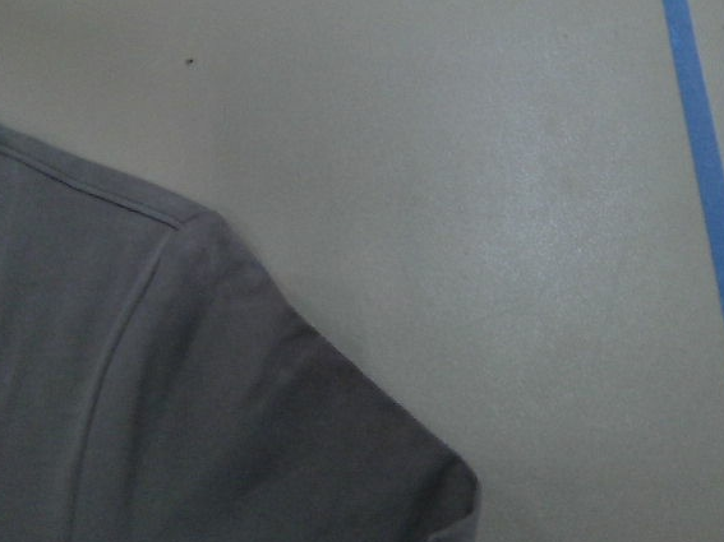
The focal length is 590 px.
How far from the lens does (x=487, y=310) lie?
21.3 cm

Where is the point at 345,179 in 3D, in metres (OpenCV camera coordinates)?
(-0.007, -0.038, 0.243)

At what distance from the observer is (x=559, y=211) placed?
0.225 m

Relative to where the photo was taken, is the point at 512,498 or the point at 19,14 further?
the point at 19,14

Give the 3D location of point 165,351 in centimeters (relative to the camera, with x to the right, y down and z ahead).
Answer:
(-7.3, 3.0, 22.1)

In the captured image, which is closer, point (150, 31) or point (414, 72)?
point (414, 72)

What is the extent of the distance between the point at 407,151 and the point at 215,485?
148 millimetres

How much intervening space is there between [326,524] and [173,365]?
8.0 cm

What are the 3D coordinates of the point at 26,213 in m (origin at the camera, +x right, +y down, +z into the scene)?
(-0.144, -0.025, 0.256)

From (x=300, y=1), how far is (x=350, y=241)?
13.2 cm

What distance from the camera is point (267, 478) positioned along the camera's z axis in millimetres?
199

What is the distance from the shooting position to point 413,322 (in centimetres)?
21.5

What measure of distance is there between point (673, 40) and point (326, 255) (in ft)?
0.571

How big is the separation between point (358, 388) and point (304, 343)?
0.026 metres

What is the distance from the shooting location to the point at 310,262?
0.230m

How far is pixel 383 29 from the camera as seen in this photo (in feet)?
0.894

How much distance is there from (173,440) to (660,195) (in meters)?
0.201

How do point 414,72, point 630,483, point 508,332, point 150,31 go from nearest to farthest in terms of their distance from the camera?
point 630,483
point 508,332
point 414,72
point 150,31

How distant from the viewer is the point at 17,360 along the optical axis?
0.754 ft

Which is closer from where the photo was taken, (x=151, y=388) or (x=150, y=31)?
(x=151, y=388)

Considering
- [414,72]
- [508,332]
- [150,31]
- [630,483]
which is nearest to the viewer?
[630,483]

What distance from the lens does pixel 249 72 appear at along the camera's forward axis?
0.273 metres

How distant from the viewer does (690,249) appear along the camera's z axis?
213 mm
